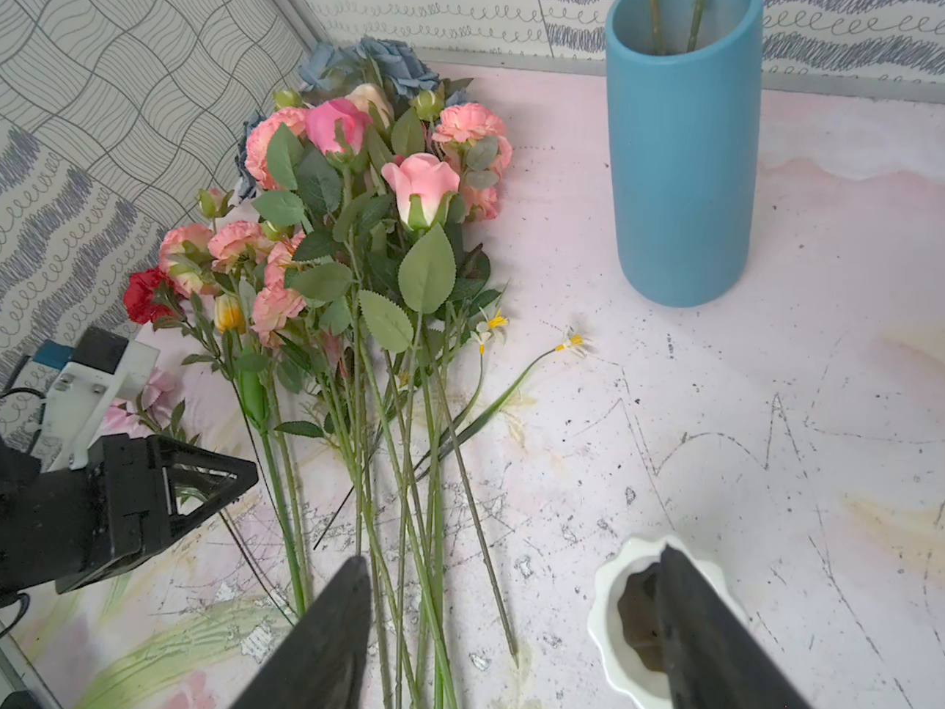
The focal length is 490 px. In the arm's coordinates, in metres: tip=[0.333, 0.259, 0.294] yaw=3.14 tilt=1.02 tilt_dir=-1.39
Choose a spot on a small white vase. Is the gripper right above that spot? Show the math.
Small white vase: pixel (633, 680)
Where the gripper would land: (590, 594)
Offset right in the image ≈ 0.012 m
Offset up in the image ≈ -0.023 m
Image right, in the arm's axes = (cos(yaw), sin(yaw)) = (cos(3.14), sin(3.14)) = (-1.000, 0.002)
Image up, in the arm's axes = (-sin(yaw), cos(yaw)) = (-0.002, -1.000)
Move = offset right × image right + offset up × image up = 0.012 × (-1.000, 0.002) + (-0.023) × (-0.002, -1.000) = (-0.012, 0.023) m
Target = tip + move = (0.333, 0.259) + (-0.012, 0.023) = (0.321, 0.282) m
Length of the move = √((-0.012)² + 0.023²) = 0.026 m
Lined up (within 0.02 m)? 0.026 ≥ 0.02, so no
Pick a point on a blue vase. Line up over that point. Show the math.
Blue vase: pixel (682, 102)
Where the gripper would land: (590, 594)
Offset right in the image ≈ 0.063 m
Offset up in the image ≈ 0.190 m
Image right, in the arm's axes = (cos(yaw), sin(yaw)) = (cos(3.14), sin(3.14)) = (-1.000, 0.002)
Image up, in the arm's axes = (-sin(yaw), cos(yaw)) = (-0.002, -1.000)
Move = offset right × image right + offset up × image up = 0.063 × (-1.000, 0.002) + 0.190 × (-0.002, -1.000) = (-0.063, -0.190) m
Target = tip + move = (0.333, 0.259) + (-0.063, -0.190) = (0.270, 0.069) m
Length of the move = √((-0.063)² + (-0.190)²) = 0.200 m
Lined up before the move (within 0.02 m)? 0.200 ≥ 0.02, so no
